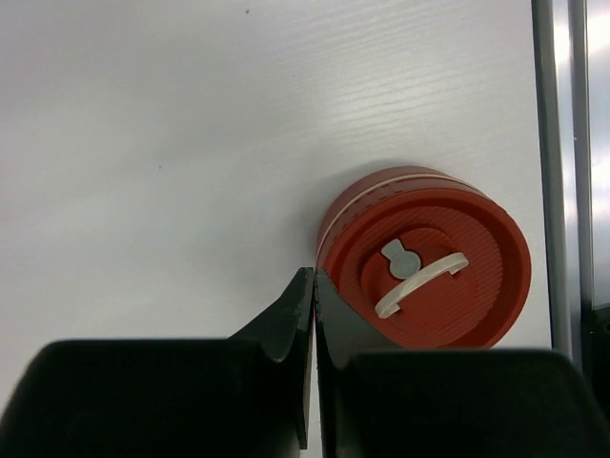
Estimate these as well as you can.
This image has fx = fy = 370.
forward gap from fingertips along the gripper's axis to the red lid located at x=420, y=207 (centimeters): 5.0
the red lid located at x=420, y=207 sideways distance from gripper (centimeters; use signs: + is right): 5.5
